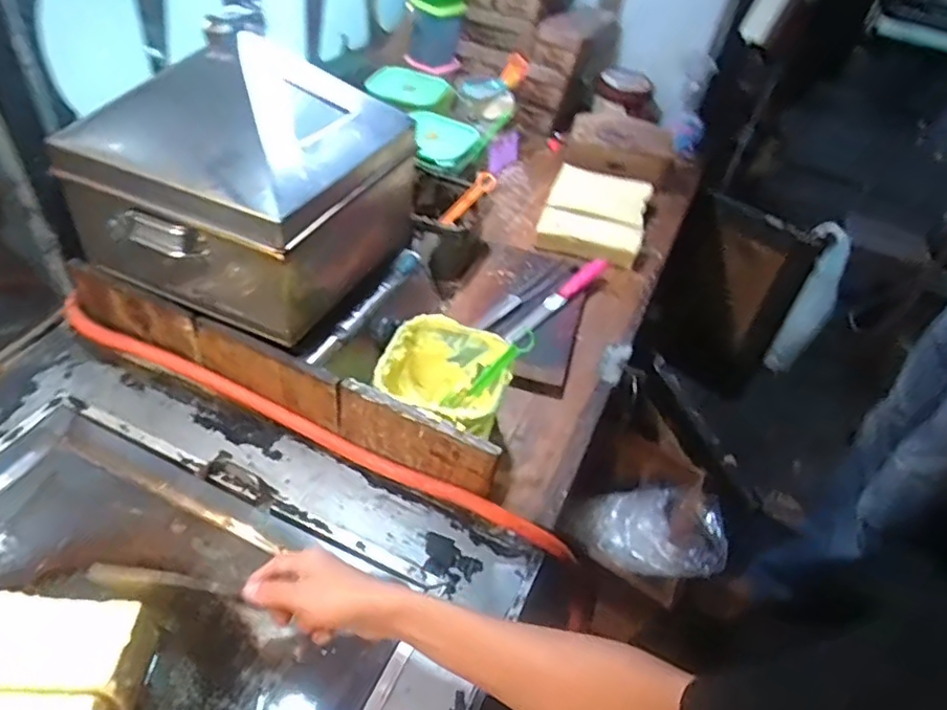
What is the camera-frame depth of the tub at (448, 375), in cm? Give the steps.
Opposite edges: (385, 347), (503, 393)
Physical span parallel to the image plane ≈ 15.5 cm
Span in pixels = √((503 − 385)² + (393 − 347)²) = 127 px
Focal length ≈ 640 px
Depth = focal length × physical span ÷ span in pixels = 640 × 15.5 ÷ 127 = 78.1 cm
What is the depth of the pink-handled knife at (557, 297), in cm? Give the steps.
Opposite edges: (509, 342), (604, 259)
Physical span parallel to the image plane ≈ 19.6 cm
Span in pixels = √((604 − 509)² + (342 − 259)²) = 126 px
Depth = focal length × physical span ÷ span in pixels = 640 × 19.6 ÷ 126 = 99.6 cm
